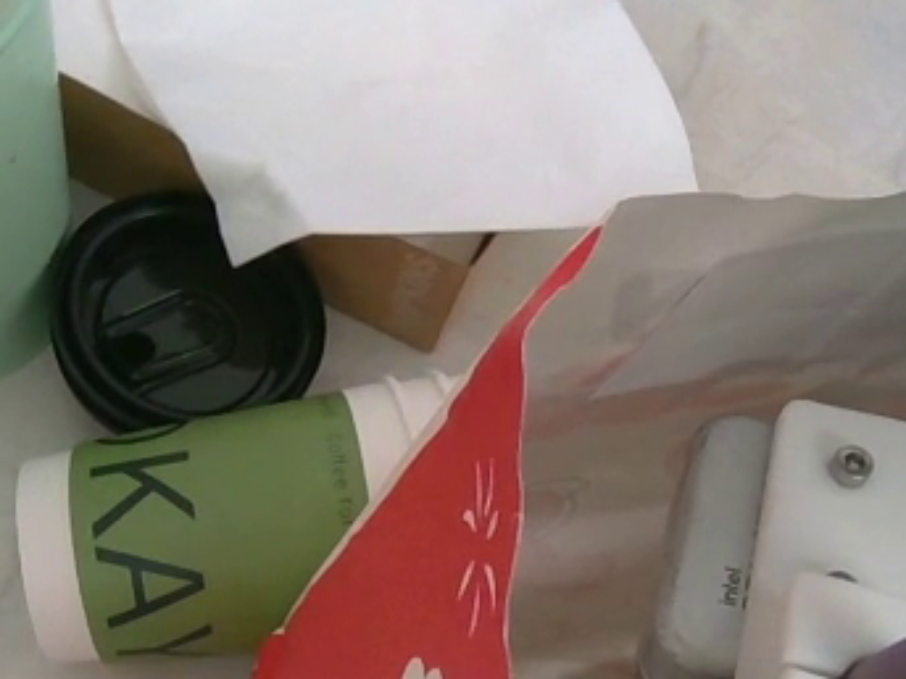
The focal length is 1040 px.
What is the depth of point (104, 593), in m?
0.279
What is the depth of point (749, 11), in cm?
54.8
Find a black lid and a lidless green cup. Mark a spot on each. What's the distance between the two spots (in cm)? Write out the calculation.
Black lid: at (167, 332), depth ≈ 35.5 cm
Lidless green cup: at (172, 538), depth ≈ 28.0 cm
Gap in the image plane ≈ 7.1 cm
Depth gap = 35.5 - 28.0 = 7.5 cm
Total distance = sqrt(gap in the image plane^2 + depth gap^2) = sqrt(7.1^2 + 7.5^2) = 10.3 cm
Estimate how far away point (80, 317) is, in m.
0.332
